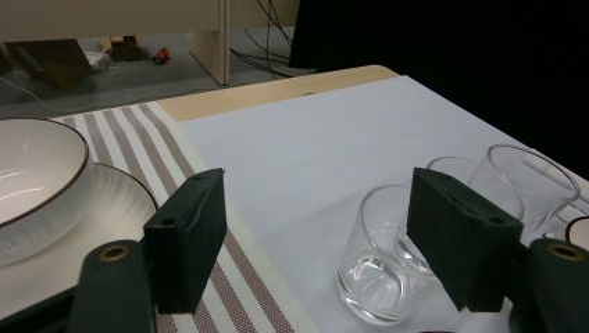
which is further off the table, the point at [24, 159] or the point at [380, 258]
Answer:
The one that's higher is the point at [380, 258].
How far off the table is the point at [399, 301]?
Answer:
Measured up from the table, the point at [399, 301] is at 47 millimetres.
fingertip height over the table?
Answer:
To bring its tips level with the table, the hand must descend 149 millimetres.
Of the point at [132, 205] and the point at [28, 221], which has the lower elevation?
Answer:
Of the point at [132, 205] and the point at [28, 221], the point at [132, 205] is lower.
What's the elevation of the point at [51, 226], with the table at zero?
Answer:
Measured up from the table, the point at [51, 226] is at 56 millimetres.
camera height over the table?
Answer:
The lens's height over the table is 228 millimetres.
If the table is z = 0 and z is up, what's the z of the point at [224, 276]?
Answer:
Measured up from the table, the point at [224, 276] is at 0 millimetres.
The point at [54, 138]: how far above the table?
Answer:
The point at [54, 138] is 65 millimetres above the table.
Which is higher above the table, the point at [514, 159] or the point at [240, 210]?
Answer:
Of the point at [514, 159] and the point at [240, 210], the point at [514, 159] is higher.
